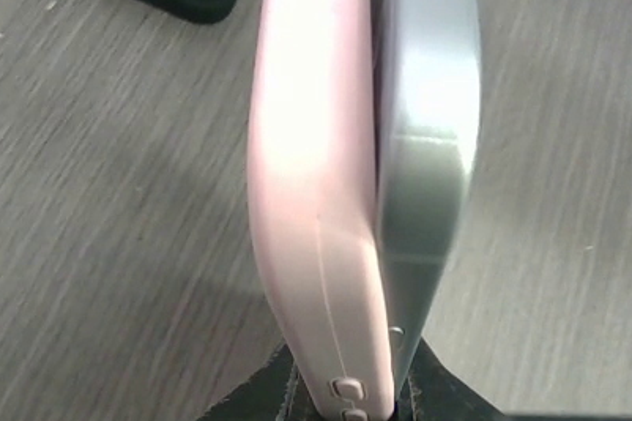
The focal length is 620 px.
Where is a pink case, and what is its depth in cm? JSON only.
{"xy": [311, 166], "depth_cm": 6.0}
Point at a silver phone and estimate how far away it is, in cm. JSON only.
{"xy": [426, 46], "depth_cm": 6.0}
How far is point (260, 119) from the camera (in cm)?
6.2
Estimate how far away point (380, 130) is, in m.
0.06
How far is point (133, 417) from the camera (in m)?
0.19
